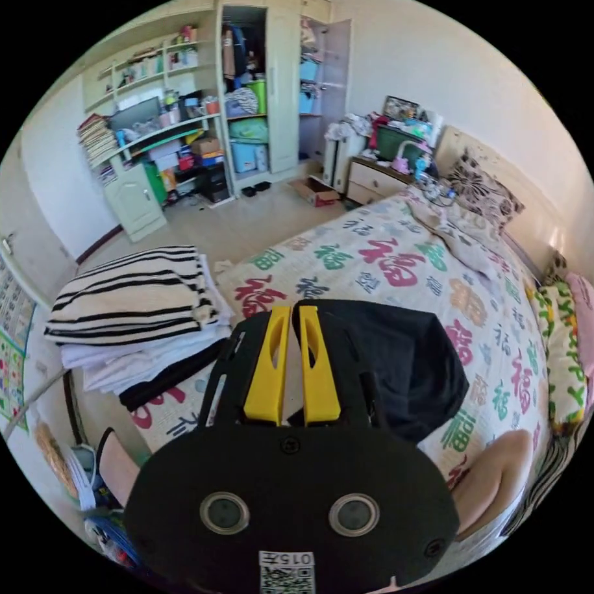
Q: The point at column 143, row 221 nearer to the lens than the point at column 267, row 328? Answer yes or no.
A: No
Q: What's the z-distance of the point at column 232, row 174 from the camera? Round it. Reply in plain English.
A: Its depth is about 143 centimetres.
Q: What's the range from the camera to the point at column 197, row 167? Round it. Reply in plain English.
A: That's 133 centimetres.
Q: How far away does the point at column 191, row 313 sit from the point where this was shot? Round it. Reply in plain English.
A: Estimated at 22 centimetres.
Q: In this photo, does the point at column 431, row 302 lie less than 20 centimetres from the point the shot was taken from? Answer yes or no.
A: No
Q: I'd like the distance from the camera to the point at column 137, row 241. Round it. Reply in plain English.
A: The point at column 137, row 241 sits about 127 centimetres away.
